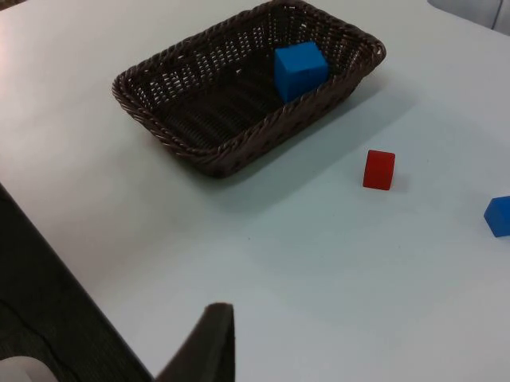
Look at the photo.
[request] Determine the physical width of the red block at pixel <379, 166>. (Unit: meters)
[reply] 0.027
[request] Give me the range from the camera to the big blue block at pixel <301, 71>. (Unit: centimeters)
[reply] 55.9
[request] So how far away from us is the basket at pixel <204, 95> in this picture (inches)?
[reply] 24.8
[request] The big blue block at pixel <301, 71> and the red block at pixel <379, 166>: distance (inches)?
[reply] 5.8
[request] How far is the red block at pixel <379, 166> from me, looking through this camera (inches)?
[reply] 19.7
